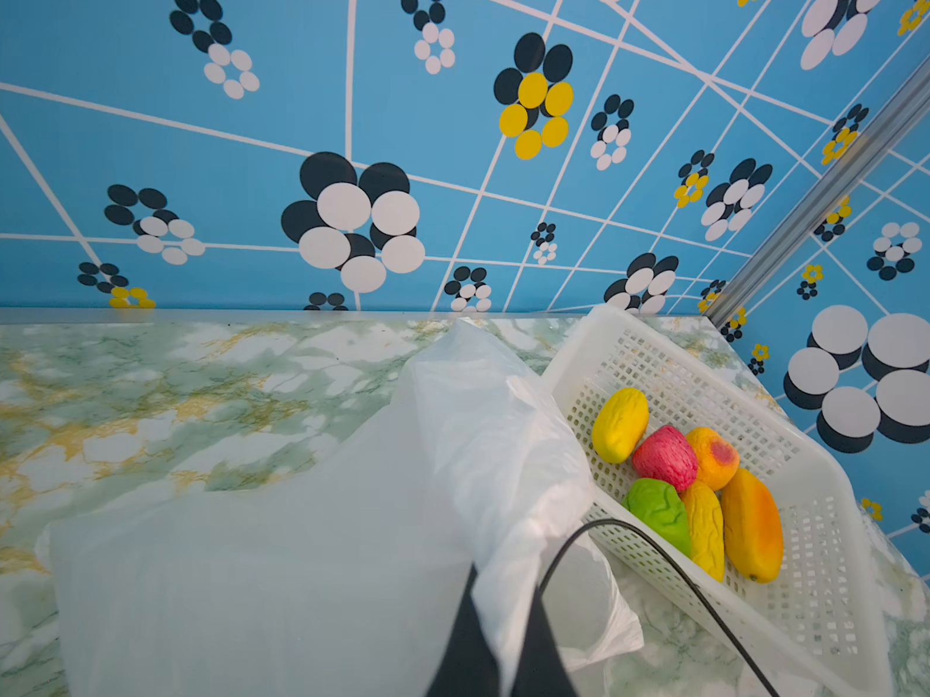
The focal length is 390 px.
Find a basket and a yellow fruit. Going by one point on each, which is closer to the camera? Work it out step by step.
Basket: pixel (808, 625), depth ~ 37.5 cm
Yellow fruit: pixel (624, 417), depth ~ 47.0 cm
Depths: 37.5 < 47.0
Closer: basket
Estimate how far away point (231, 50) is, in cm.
31.8
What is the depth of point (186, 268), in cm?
42.6
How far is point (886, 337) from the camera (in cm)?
61.8
